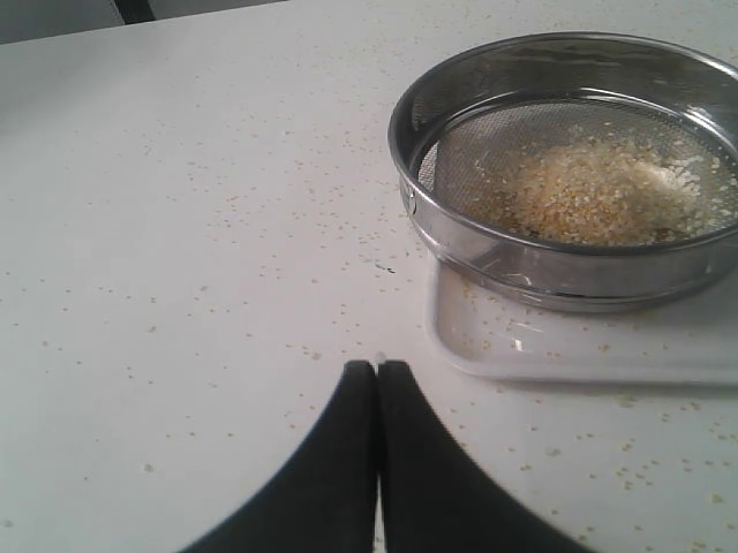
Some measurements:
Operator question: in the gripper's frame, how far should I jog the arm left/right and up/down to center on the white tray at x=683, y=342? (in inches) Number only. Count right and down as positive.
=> [5.6, 2.4]
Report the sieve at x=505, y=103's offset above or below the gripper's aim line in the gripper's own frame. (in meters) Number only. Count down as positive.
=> -0.030
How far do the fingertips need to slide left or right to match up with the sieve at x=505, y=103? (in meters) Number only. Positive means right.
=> 0.093
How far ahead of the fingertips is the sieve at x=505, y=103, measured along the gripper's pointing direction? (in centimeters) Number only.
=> 30.3
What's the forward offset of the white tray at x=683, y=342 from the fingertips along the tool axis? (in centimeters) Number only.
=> 13.1
